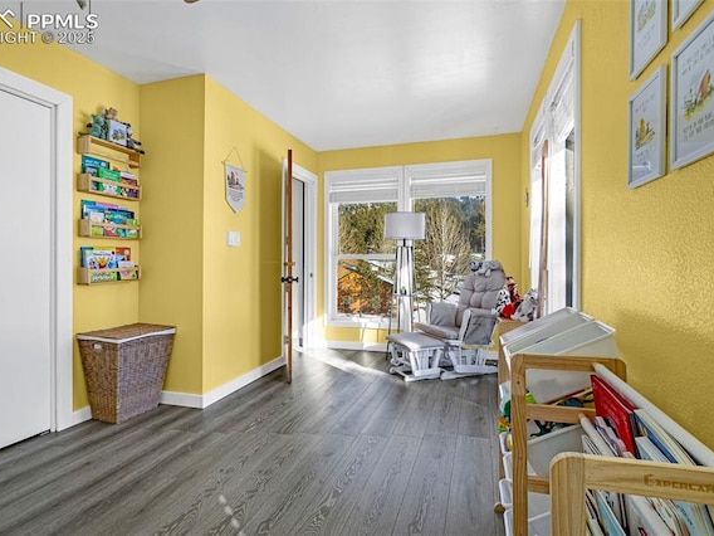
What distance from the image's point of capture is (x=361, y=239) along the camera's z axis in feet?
18.1

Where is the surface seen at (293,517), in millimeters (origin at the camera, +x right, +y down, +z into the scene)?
(-275, 1075, 1849)

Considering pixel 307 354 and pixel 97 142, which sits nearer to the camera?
pixel 97 142

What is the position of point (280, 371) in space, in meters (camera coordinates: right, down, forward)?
(-0.77, 1.05, 4.33)

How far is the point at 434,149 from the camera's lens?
16.8 feet

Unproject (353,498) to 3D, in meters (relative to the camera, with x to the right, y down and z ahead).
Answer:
(-0.02, 1.08, 2.01)

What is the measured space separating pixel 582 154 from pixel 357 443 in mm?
2010

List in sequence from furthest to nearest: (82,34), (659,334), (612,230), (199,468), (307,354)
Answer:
(307,354) > (82,34) > (199,468) > (612,230) > (659,334)

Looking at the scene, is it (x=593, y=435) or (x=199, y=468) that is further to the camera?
(x=199, y=468)

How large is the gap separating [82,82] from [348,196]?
3153 millimetres

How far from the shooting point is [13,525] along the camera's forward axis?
175cm

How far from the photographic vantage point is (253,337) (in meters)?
4.00

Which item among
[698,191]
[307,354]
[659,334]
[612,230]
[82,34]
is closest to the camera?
[698,191]

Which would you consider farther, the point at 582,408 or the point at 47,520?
the point at 47,520

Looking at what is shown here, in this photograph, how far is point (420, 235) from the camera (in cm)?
478

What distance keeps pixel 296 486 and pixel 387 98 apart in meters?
3.14

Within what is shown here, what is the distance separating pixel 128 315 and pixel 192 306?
21.3 inches

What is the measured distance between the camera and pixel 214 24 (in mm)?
2636

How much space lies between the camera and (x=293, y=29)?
2692 millimetres

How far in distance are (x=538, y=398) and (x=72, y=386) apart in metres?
2.94

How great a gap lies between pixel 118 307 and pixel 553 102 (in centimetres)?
344

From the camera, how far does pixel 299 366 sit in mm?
4537

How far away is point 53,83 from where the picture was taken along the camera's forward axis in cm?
274
